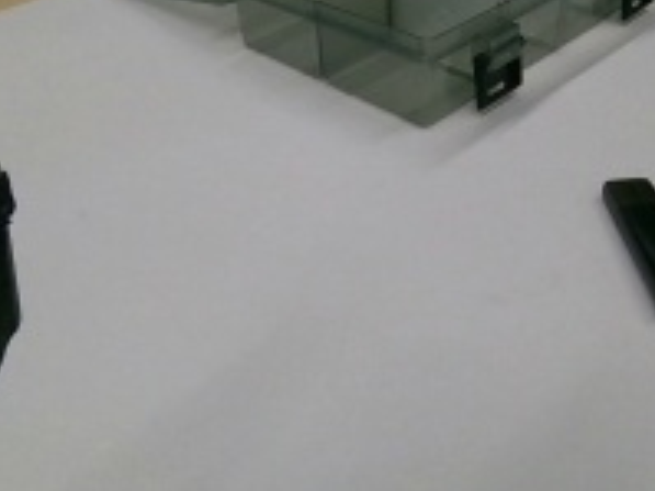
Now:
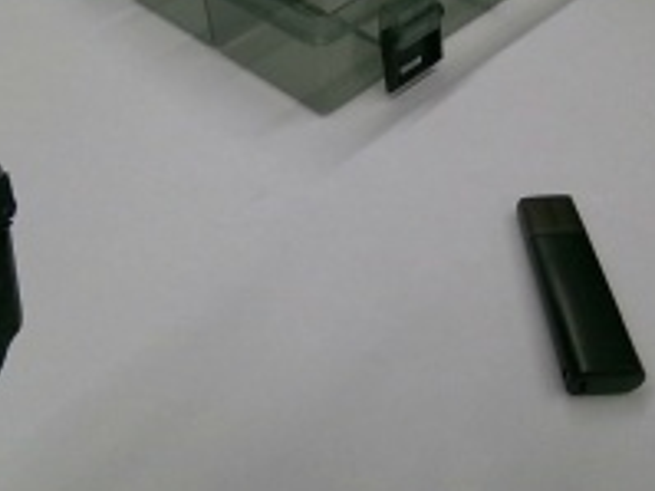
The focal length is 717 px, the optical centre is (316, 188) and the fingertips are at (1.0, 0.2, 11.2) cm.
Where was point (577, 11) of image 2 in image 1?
[632, 51]
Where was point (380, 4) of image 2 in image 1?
[473, 33]
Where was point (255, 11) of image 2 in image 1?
[369, 39]
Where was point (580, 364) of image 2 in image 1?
out of view
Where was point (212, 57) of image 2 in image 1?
[319, 87]
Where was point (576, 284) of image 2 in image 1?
out of view
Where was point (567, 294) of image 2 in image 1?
[654, 244]
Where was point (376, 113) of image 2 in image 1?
[469, 126]
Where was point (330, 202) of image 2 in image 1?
[439, 191]
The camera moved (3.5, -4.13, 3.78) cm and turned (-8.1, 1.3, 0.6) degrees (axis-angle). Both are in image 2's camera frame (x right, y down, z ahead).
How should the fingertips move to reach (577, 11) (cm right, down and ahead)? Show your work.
Match in image 1: (632, 51)
Lens distortion: small
Without the rotation = (632, 51) rotated by (8.1, -1.3, -0.6) degrees = (622, -59)
Shift in y = -59 - 11 = -70 px
Pixels from centre = -59 - 188 = -247 px
Depth = (focal length · move down - pixels from centre · move ahead) / shift = (717 · (-4.13) - (-247) · 3.78) / (-70) = (-2961.21 - (-933.66)) / (-70) = -2027.55 / (-70) = 29.0 cm
Right of the camera = (x - centre x) · depth / focal length = (577 - 316) · 29.0 / 717 = 10.6 cm
Down from the camera = (y - centre y) · depth / focal length = (11 - 188) · 29.0 / 717 = -7.2 cm
Offset = (right, down, depth) - fingertips = (10.6, -7.2, 29.0) - (1.0, 0.2, 11.2) = (9.6, -7.4, 17.8) cm
Between the fingers? no
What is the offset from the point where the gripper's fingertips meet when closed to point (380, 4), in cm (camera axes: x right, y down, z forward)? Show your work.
Match in image 1: (473, 33)
Lens distortion: small
Without the rotation = (473, 33) rotated by (8.1, -1.3, -0.6) degrees = (460, -78)
Shift in y = -78 - 4 = -82 px
Pixels from centre = -78 - 188 = -266 px
Depth = (focal length · move down - pixels from centre · move ahead) / shift = (717 · (-4.13) - (-266) · 3.78) / (-82) = (-2961.21 - (-1005.48)) / (-82) = -1955.73 / (-82) = 23.9 cm
Right of the camera = (x - centre x) · depth / focal length = (380 - 316) · 23.9 / 717 = 2.1 cm
Down from the camera = (y - centre y) · depth / focal length = (4 - 188) · 23.9 / 717 = -6.1 cm
Offset = (right, down, depth) - fingertips = (2.1, -6.1, 23.9) - (1.0, 0.2, 11.2) = (1.1, -6.3, 12.7) cm
Between the fingers? no
